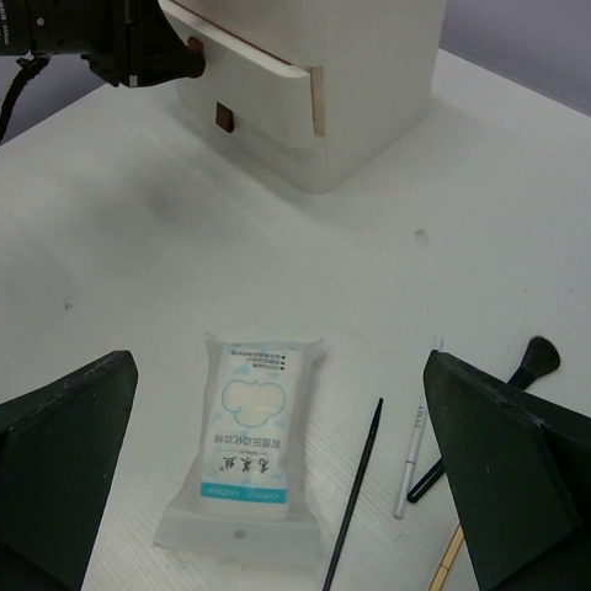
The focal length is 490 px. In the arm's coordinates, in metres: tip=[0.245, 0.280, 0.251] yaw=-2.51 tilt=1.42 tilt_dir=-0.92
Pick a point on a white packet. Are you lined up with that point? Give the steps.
White packet: pixel (244, 443)
Spot straight below the gripper: (313, 502)
Gap right in the picture: about -0.047 m
Gap up in the picture: about 0.033 m
Picture right, in the arm's axes = (cos(yaw), sin(yaw)) = (cos(-2.51), sin(-2.51)) = (-0.807, -0.590)
Picture up, in the arm's axes = (-sin(yaw), cos(yaw)) = (0.590, -0.807)
Move = gap right * picture right + gap up * picture up = -0.047 * (-0.807, -0.590) + 0.033 * (0.590, -0.807) = (0.057, 0.001) m
Target = tip + move = (0.245, 0.280) + (0.057, 0.001) = (0.302, 0.281) m
Length of the move = sqrt(0.057^2 + 0.001^2) = 0.057 m
Lined up (within 0.02 m)? 0.057 >= 0.02, so no
